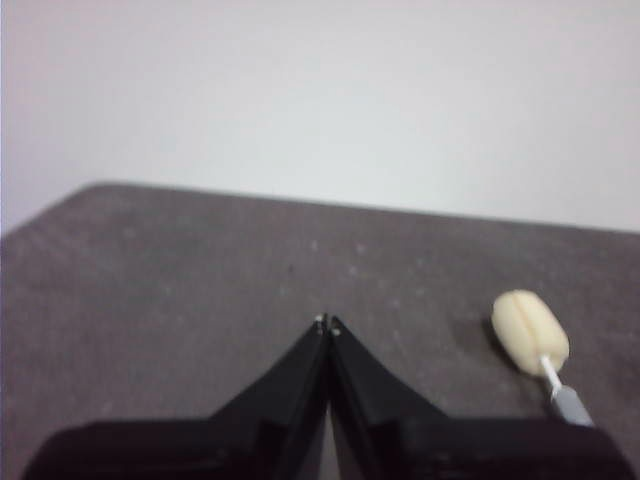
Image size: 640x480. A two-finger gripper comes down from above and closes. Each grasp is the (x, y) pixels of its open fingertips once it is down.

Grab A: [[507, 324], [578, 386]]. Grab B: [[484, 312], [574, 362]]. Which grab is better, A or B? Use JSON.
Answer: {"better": "B", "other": "finger_hits_object"}

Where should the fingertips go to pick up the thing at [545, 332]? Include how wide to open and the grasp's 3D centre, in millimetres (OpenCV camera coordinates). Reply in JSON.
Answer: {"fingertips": [[501, 352], [570, 356]], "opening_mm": 63, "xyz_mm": [183, 100, 401]}

